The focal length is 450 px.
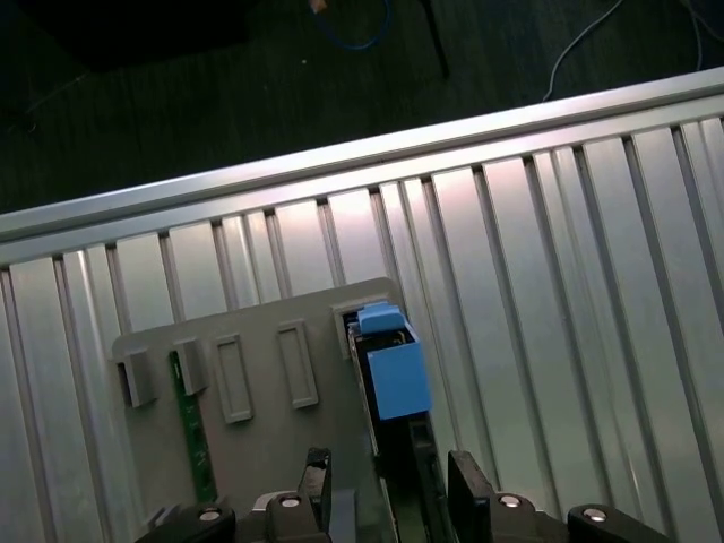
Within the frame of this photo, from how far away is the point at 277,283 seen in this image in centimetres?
32.6

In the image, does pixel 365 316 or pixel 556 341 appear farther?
pixel 556 341

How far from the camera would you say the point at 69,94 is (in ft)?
3.75

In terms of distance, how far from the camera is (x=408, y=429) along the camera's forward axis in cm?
17.2

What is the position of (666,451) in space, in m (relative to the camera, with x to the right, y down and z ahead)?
(0.225, 0.130, 0.327)

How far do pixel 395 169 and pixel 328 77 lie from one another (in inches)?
37.01

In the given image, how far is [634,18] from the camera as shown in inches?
46.65

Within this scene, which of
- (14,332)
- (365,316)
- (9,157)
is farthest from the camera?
(9,157)

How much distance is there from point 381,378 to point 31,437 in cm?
29.5

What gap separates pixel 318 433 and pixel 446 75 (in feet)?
3.59

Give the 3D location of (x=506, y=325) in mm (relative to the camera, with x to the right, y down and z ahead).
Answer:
(106, 36, 329)

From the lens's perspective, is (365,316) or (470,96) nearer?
(365,316)

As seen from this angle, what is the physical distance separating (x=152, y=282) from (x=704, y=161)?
1.393 ft

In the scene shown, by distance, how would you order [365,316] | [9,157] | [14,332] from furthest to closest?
[9,157] > [14,332] > [365,316]

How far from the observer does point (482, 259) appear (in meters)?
0.33

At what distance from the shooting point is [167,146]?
44.61 inches

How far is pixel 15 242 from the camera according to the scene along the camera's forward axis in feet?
1.06

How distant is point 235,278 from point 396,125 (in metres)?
0.93

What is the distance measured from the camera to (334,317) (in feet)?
1.02

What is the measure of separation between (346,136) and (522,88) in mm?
478

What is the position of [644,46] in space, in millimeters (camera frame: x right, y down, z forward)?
(750, -613, 1178)

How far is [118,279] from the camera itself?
32.6 cm
